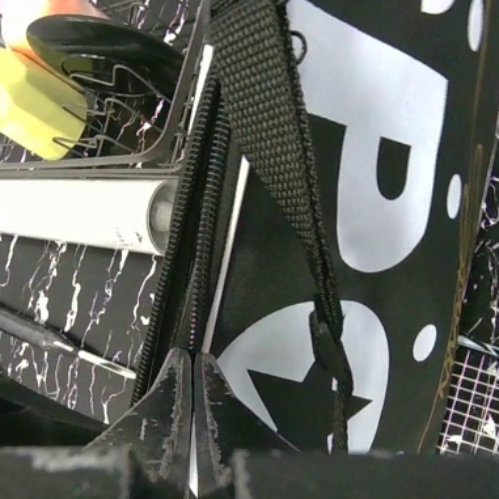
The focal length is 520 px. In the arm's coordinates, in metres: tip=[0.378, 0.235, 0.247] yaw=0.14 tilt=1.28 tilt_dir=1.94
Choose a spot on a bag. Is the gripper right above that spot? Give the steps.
Bag: pixel (329, 330)
Going straight down, the gripper lands at: (415, 423)
Offset right in the image ≈ 0.026 m (as if seen from straight overhead; perspective puts the point's pixel left of the landing spot)
Offset up in the image ≈ 0.014 m
Image right, in the arm's axes = (cos(yaw), sin(yaw)) = (cos(0.14), sin(0.14)) = (0.990, 0.140)
Image up, in the arm's axes = (-sin(yaw), cos(yaw)) = (-0.140, 0.990)
Move = offset right × image right + offset up × image up = 0.026 × (0.990, 0.140) + 0.014 × (-0.140, 0.990) = (0.024, 0.018) m
Goal = tip + move = (0.378, 0.235) + (0.024, 0.018) = (0.402, 0.253) m
Distance to move = √(0.024² + 0.018²) = 0.030 m
Lined up (within 0.02 m)? 0.030 ≥ 0.02, so no
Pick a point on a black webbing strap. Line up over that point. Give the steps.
Black webbing strap: pixel (250, 25)
Going straight down, the gripper lands at: (415, 423)
Offset right in the image ≈ 0.046 m (as if seen from straight overhead; perspective puts the point's pixel left of the landing spot)
Offset up in the image ≈ 0.065 m
Image right, in the arm's axes = (cos(yaw), sin(yaw)) = (cos(0.14), sin(0.14)) = (0.990, 0.140)
Image up, in the arm's axes = (-sin(yaw), cos(yaw)) = (-0.140, 0.990)
Move = offset right × image right + offset up × image up = 0.046 × (0.990, 0.140) + 0.065 × (-0.140, 0.990) = (0.036, 0.071) m
Goal = tip + move = (0.378, 0.235) + (0.036, 0.071) = (0.414, 0.306) m
Distance to move = √(0.036² + 0.071²) = 0.080 m
Lined up to begin with (within 0.02 m)? 0.080 ≥ 0.02, so no
